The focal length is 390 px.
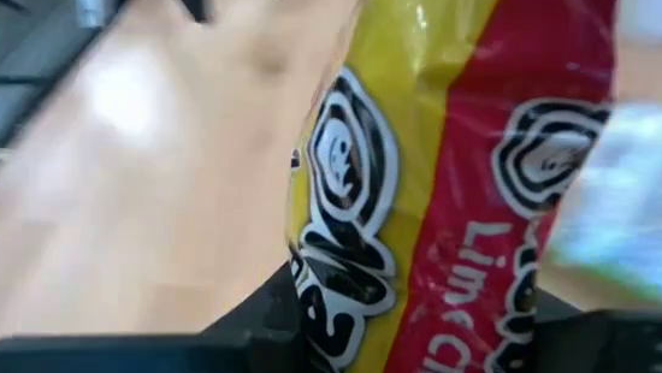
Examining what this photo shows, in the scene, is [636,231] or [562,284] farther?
[562,284]

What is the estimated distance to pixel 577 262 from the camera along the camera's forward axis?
0.636 ft

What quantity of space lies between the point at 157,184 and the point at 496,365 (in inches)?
11.07

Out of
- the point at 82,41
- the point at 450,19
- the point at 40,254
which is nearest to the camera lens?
the point at 450,19

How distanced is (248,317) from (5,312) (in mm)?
264

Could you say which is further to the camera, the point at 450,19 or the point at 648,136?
the point at 648,136

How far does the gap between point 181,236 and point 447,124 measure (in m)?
0.238

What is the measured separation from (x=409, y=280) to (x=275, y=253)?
19.1 cm

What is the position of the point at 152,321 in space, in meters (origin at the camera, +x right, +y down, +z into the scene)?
(-0.103, 0.078, 0.222)

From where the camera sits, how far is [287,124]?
313 millimetres

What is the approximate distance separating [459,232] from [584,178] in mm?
195

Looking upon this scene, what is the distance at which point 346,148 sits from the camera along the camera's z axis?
0.061m

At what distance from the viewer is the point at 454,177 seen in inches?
2.11

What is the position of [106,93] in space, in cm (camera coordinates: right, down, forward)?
(-21.7, -9.0, 37.5)

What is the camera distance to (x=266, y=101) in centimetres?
33.4

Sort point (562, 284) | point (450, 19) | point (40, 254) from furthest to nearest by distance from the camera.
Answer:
point (40, 254) > point (562, 284) > point (450, 19)

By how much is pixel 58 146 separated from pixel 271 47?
0.693 feet

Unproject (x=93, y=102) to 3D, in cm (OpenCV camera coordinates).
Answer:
(-22.6, -7.9, 36.8)

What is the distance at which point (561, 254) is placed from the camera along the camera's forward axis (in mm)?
198

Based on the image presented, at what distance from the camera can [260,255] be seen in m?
0.241

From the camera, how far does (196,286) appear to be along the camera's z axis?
233 millimetres

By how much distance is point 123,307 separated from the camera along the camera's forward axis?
0.231m
